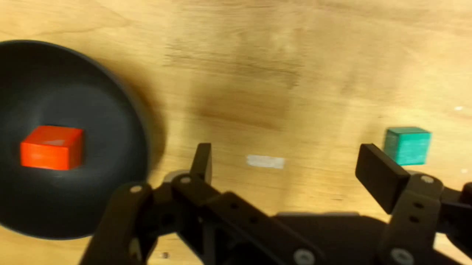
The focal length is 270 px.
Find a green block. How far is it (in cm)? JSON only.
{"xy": [407, 139], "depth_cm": 27.3}
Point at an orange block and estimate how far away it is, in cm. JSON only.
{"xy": [51, 146], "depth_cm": 25.0}
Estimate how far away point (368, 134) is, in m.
0.287
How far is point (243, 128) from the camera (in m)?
0.285
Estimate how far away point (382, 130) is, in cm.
28.7
